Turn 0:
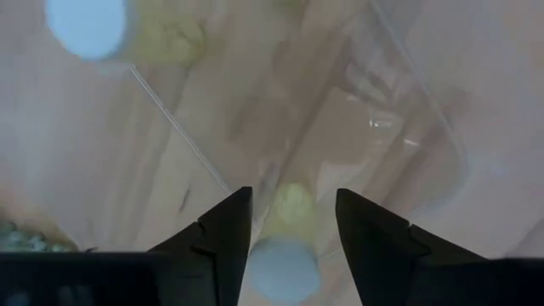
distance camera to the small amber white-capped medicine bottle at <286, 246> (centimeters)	9.7
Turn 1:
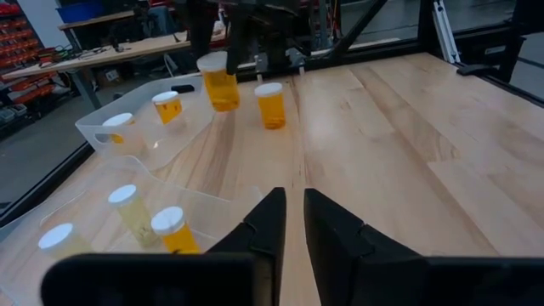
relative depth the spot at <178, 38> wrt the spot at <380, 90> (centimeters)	177.8
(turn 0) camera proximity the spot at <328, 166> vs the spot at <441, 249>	spot at <441, 249>
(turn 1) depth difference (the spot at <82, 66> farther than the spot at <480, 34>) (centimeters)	153.2
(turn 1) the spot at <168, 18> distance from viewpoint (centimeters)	313.6
